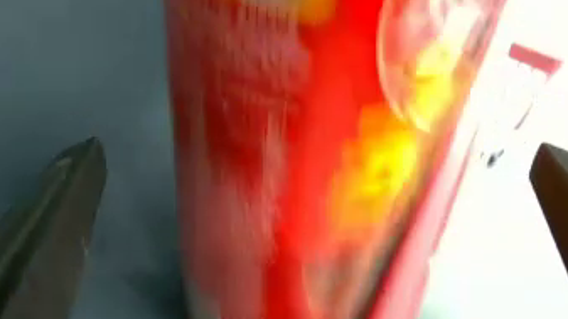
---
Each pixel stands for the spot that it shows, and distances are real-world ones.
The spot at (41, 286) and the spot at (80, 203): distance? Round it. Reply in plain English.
Roughly 2 centimeters in a straight line.
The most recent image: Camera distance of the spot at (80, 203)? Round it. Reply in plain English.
Depth: 11 centimeters.
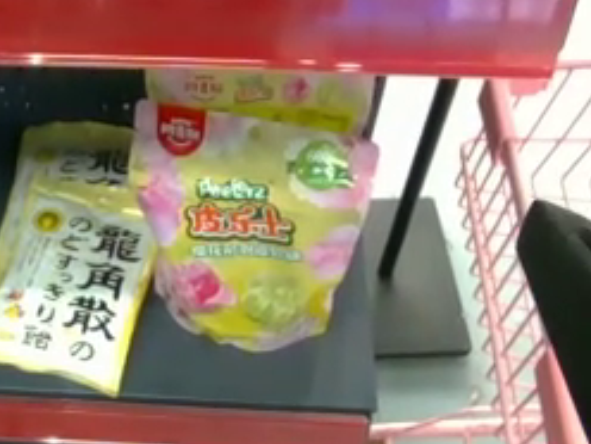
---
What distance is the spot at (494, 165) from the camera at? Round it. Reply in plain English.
The camera is 55 centimeters from the spot at (494, 165).
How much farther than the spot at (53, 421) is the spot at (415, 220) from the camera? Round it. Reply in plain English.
By about 73 centimeters.
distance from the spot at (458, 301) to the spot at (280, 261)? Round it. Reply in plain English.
roughly 75 centimeters
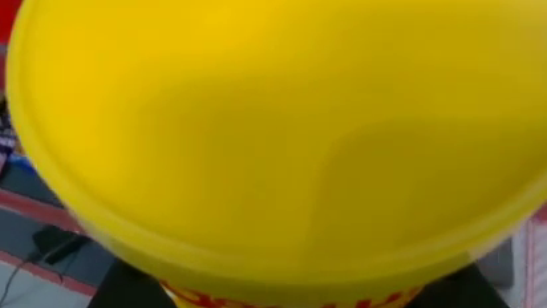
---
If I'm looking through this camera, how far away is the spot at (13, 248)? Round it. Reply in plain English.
I'd say 116 centimeters.
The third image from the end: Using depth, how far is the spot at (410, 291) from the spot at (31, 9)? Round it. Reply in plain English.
28 centimeters or so.
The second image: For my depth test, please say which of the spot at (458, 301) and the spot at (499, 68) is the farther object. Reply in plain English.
The spot at (458, 301), I'd say.
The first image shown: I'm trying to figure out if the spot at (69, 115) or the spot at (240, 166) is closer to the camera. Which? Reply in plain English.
Looks like the spot at (240, 166).
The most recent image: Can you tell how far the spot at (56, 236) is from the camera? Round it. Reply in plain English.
It's roughly 115 centimeters from the lens.
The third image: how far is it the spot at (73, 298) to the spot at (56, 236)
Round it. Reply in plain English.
About 18 centimeters apart.
